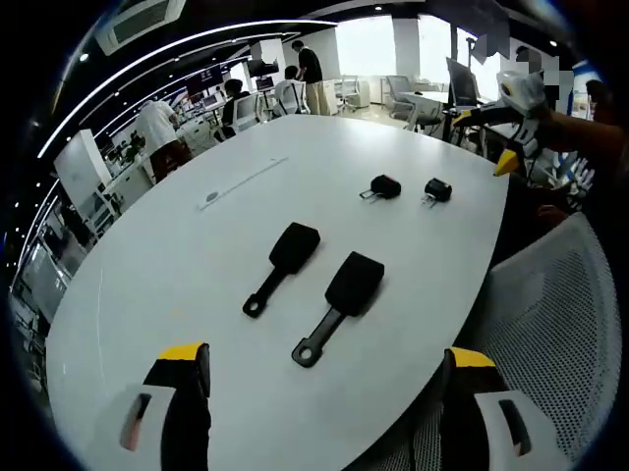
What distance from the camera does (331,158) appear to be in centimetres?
53.0

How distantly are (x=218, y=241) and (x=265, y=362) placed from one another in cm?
24.8

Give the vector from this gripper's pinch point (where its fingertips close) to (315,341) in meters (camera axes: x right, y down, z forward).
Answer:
(-0.014, 0.049, 0.110)

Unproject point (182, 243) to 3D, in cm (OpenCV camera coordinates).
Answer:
(-31.2, -1.3, 37.9)

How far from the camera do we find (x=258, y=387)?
19.5 cm

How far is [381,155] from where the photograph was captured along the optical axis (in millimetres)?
518

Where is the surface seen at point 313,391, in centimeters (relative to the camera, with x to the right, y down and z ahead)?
(-1.3, 15.5, 19.0)

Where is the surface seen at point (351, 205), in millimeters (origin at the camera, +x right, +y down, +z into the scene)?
(49, -82, 381)

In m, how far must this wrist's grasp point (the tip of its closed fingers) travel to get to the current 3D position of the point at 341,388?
0.119

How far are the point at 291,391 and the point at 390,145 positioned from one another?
65.4cm

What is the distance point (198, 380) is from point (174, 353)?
0.95 inches

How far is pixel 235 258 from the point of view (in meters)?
0.329

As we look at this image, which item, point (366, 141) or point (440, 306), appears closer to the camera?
point (440, 306)

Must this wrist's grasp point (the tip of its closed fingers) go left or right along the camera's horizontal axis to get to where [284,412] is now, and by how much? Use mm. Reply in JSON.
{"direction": "left", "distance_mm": 48}

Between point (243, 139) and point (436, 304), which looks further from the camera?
point (243, 139)

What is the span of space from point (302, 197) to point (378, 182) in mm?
157

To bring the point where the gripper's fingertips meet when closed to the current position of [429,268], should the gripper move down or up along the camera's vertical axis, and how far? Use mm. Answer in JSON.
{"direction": "up", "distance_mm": 32}

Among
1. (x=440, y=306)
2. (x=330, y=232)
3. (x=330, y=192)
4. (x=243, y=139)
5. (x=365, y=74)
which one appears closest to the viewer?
(x=440, y=306)

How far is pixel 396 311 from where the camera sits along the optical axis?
240 mm

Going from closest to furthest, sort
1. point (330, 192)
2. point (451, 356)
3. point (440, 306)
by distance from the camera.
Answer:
point (451, 356)
point (440, 306)
point (330, 192)

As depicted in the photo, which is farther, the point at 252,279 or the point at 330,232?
the point at 330,232

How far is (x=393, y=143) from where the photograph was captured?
57.8cm

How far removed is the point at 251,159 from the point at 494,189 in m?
0.732

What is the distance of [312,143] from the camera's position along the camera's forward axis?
62.9 cm

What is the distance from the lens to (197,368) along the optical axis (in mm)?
67

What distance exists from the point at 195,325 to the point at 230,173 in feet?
1.582

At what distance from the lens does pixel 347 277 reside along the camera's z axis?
0.250m
